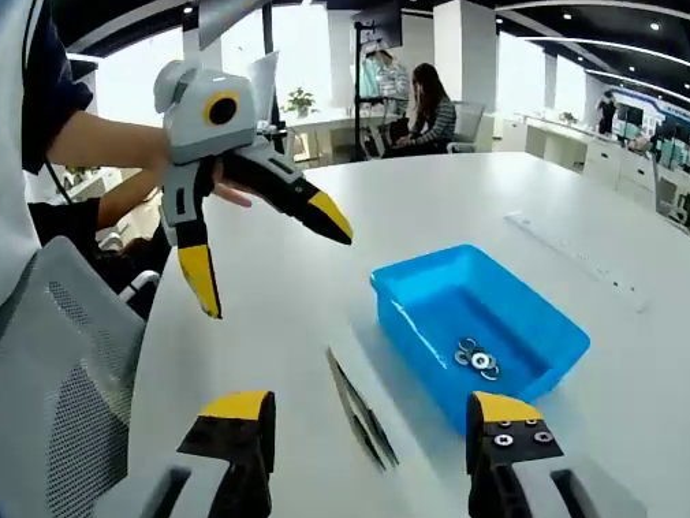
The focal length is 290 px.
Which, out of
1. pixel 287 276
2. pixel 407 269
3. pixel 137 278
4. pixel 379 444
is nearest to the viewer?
pixel 379 444

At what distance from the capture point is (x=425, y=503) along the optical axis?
0.128m

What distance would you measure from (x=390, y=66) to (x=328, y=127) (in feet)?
2.232

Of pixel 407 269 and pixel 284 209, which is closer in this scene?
pixel 284 209

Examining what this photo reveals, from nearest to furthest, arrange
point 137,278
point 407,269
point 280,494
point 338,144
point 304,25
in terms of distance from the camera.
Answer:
1. point 280,494
2. point 407,269
3. point 137,278
4. point 338,144
5. point 304,25

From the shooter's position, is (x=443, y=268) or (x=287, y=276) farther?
(x=287, y=276)

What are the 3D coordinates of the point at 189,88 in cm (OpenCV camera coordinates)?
(-11.6, -12.3, 16.1)

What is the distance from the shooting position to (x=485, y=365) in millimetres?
207

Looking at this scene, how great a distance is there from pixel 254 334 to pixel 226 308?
6.1 cm

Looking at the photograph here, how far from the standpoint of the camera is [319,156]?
3.371 m

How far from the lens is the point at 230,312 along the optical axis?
30.1 centimetres

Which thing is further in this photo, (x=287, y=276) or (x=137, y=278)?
(x=137, y=278)

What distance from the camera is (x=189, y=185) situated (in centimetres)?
19.2

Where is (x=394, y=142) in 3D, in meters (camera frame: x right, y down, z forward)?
(0.388, -0.957, 2.214)

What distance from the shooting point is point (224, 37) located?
8.955ft

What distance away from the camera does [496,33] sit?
3054 millimetres

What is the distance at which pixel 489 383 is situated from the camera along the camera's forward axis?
0.647ft

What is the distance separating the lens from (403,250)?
1.251 feet

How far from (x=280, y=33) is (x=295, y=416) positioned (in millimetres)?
4443

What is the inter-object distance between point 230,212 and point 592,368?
62.5 centimetres

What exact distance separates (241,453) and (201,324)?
0.845 ft

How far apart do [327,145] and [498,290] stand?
2.965 metres

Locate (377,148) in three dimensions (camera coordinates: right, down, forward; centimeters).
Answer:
(25.9, -92.4, 227.3)
